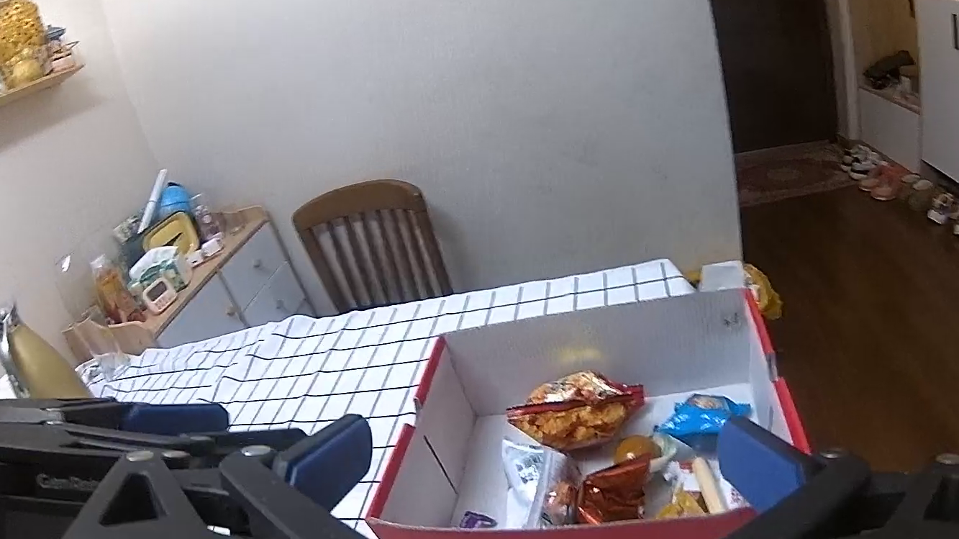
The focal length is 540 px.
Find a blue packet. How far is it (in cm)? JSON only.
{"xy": [699, 417], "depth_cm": 39.4}
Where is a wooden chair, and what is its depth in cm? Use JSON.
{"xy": [375, 245], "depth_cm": 141.7}
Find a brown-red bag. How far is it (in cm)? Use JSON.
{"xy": [616, 493], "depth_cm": 36.1}
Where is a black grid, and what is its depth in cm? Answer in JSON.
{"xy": [329, 352], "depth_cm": 70.8}
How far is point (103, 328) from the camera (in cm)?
82.3
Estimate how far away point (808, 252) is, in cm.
194.9
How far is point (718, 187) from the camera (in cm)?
134.9
